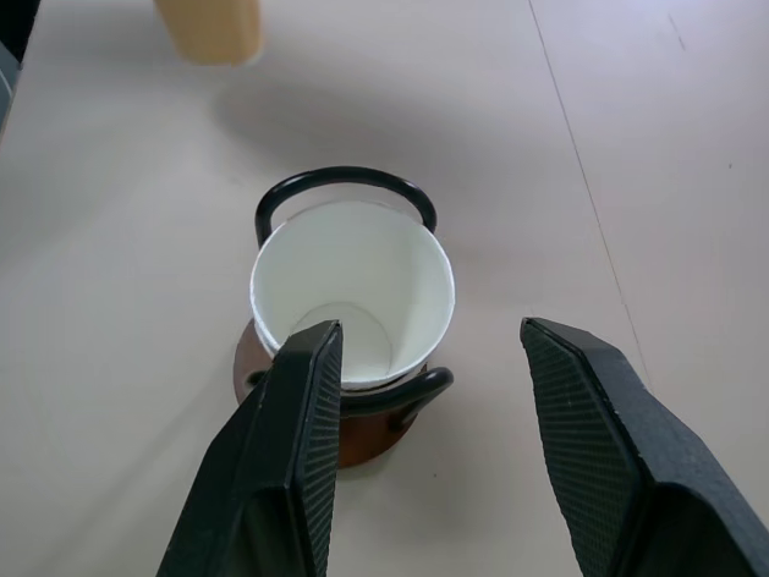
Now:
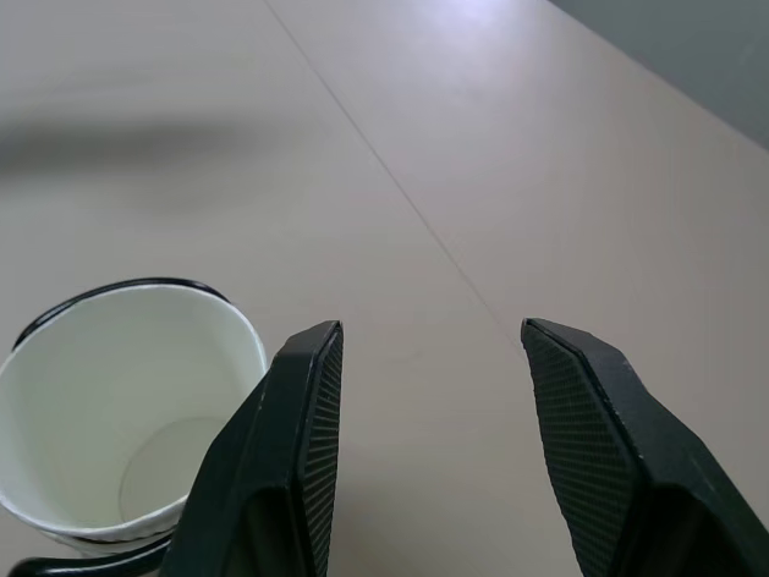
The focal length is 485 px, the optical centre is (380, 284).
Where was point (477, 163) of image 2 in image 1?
[663, 156]
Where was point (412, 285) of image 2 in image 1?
[562, 265]
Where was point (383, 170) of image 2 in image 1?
[567, 134]
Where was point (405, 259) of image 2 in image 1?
[562, 237]
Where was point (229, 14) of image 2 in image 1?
out of view
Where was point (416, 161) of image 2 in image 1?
[602, 135]
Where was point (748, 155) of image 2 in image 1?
out of view
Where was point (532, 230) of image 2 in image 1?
[694, 249]
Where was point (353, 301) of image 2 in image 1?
[504, 262]
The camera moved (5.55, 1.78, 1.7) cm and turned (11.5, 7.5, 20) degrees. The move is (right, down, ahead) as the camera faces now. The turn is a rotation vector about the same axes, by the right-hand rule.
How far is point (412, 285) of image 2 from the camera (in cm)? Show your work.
In image 1: (562, 265)
Lens distortion: small
Corrected for the turn = (562, 265) rotated by (-11.5, -7.5, -20) degrees = (494, 312)
Disparity in x = 494 − 412 = 82 px
Pixels from centre = 494 − 380 = 114 px
Depth = (focal length × move right − pixels from centre × move ahead) / disparity = (485 × 5.55 − 114 × 1.7) / 82 = (2691.75 − 193.8) / 82 = 2497.95 / 82 = 30.5 cm
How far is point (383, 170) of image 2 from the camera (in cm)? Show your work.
In image 1: (567, 134)
Lens distortion: small
Corrected for the turn = (567, 134) rotated by (-11.5, -7.5, -20) degrees = (450, 198)
Disparity in x = 450 − 383 = 67 px
Pixels from centre = 450 − 380 = 70 px
Depth = (focal length × move right − pixels from centre × move ahead) / disparity = (485 × 5.55 − 70 × 1.7) / 67 = (2691.75 − 119) / 67 = 2572.75 / 67 = 38.4 cm
